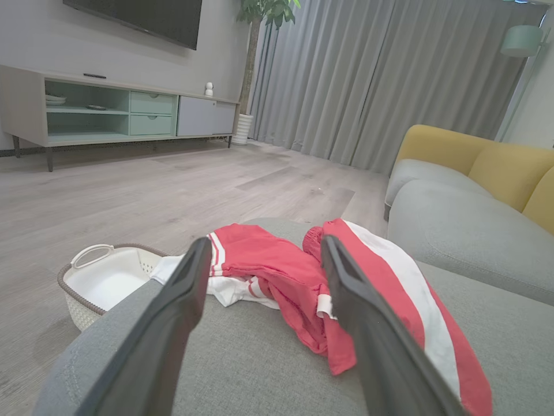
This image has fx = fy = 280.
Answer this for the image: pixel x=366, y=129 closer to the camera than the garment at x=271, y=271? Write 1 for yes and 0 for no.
0
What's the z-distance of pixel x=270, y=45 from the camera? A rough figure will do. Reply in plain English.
The image puts pixel x=270, y=45 at a depth of 3.86 m.
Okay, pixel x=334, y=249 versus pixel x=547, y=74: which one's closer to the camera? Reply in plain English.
Out of pixel x=334, y=249 and pixel x=547, y=74, closest to the camera is pixel x=334, y=249.
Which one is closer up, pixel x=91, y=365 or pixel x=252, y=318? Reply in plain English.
Between pixel x=91, y=365 and pixel x=252, y=318, the one that comes first in depth is pixel x=91, y=365.
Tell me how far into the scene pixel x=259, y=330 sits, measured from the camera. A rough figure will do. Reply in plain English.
As far as I can tell, pixel x=259, y=330 is 0.29 m from the camera.
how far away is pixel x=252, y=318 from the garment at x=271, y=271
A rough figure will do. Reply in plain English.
Measured point to point, the garment at x=271, y=271 and pixel x=252, y=318 are 0.06 m apart.
